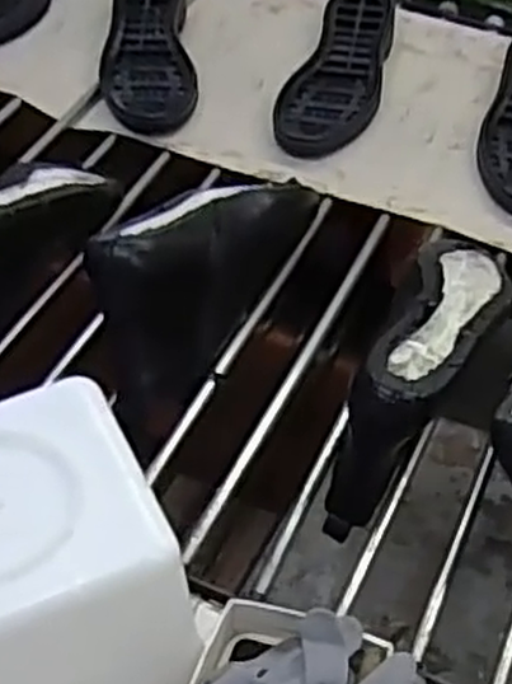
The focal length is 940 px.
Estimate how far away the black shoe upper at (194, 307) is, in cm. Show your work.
Opposite edges: (295, 183), (136, 410)
True size ≈ 22.6 cm
Size in pixels = √((295 − 136)² + (410 − 183)²) = 277 px
Depth = focal length × true size ÷ size in pixels = 940 × 22.6 ÷ 277 = 76.7 cm
